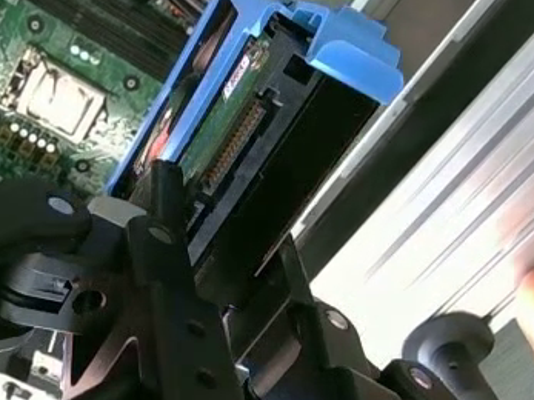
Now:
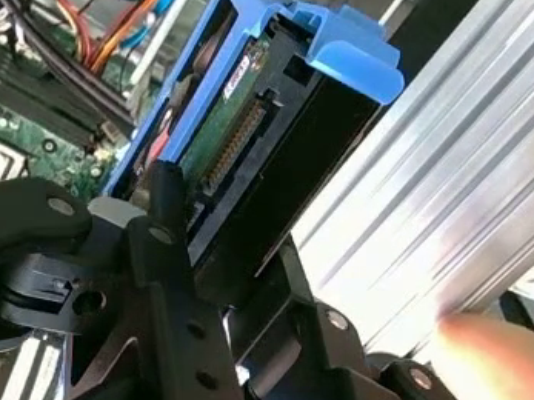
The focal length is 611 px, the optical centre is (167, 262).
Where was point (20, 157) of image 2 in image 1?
[100, 96]
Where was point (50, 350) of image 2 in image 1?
hidden
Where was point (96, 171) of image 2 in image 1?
hidden
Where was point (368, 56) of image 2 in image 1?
moved
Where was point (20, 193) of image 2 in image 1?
on the gripper
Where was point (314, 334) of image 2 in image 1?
on the gripper
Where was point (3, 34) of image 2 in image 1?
out of view
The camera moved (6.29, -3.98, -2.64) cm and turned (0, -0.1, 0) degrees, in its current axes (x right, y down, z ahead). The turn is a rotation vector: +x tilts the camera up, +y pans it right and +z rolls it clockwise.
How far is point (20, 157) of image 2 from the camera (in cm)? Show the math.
Same point in image 1: (100, 96)
Lens distortion: small
With the camera's turn undone = (100, 96) rotated by (0, 0.1, 0) degrees = (101, 96)
Parallax in x = 101 - 20 = 81 px
Pixels from centre = 101 - 167 = -66 px
Depth = (focal length * move right - pixels from centre * move ahead) / parallax = (611 * 6.29 - (-66) * (-2.64)) / 81 = (3843.19 - 174.24) / 81 = 3668.95 / 81 = 45.3 cm
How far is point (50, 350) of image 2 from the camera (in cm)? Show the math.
Same point in image 1: hidden, so can't triangulate
Estimated depth: about 53.9 cm
